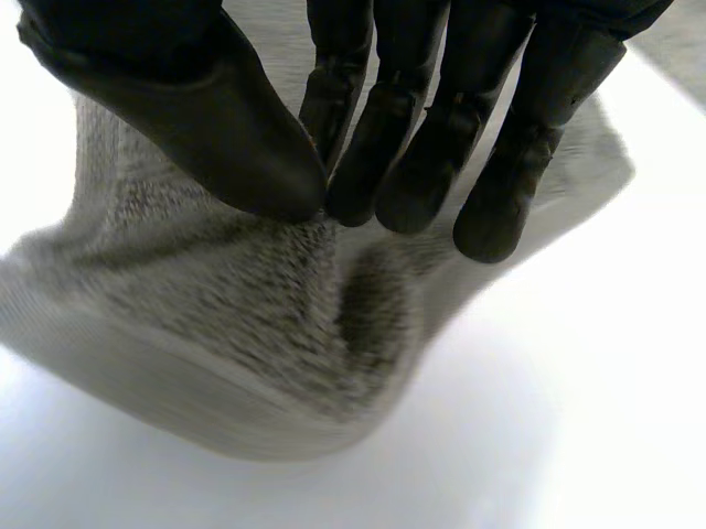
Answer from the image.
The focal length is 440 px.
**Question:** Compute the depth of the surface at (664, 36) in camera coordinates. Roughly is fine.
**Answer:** About 48 cm.

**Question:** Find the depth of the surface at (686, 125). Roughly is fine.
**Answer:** About 43 cm.

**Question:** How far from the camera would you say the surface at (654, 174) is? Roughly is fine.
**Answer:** About 34 cm.

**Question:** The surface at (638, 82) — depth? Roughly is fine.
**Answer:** About 45 cm.

